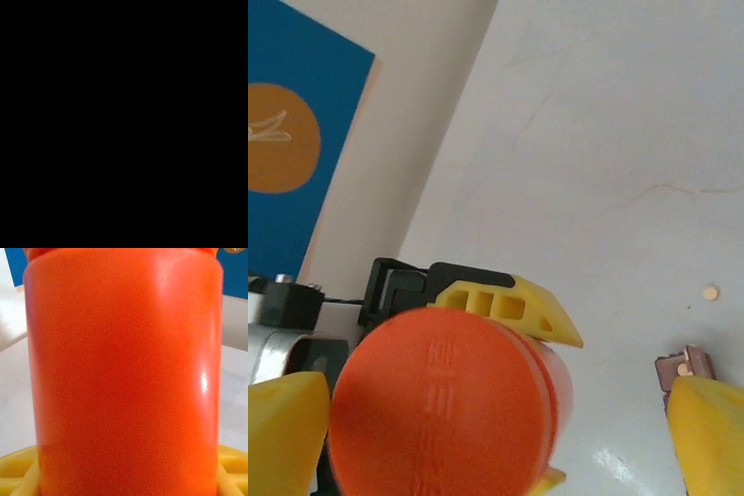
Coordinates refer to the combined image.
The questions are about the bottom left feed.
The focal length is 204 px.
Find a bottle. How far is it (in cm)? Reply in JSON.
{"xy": [124, 367], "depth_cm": 4.6}
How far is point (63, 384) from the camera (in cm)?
4.9
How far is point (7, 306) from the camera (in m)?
0.512
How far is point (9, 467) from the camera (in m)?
0.066
